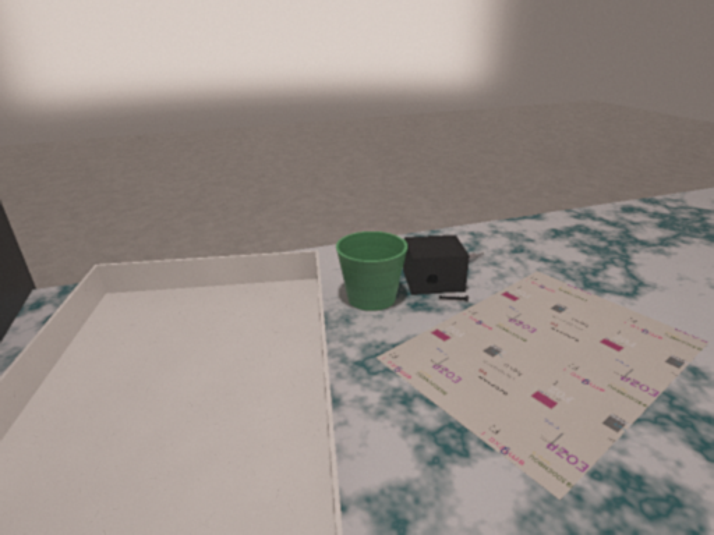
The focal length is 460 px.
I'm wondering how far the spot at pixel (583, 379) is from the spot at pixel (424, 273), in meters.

0.215

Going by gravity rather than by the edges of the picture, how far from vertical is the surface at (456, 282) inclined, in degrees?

0

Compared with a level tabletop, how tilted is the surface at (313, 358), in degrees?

0

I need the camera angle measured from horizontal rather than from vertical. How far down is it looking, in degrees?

28

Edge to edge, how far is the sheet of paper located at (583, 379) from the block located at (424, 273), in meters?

0.027

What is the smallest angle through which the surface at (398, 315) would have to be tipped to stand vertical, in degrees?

90

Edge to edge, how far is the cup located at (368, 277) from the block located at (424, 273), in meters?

0.012

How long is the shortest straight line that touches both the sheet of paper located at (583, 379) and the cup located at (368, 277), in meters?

0.063

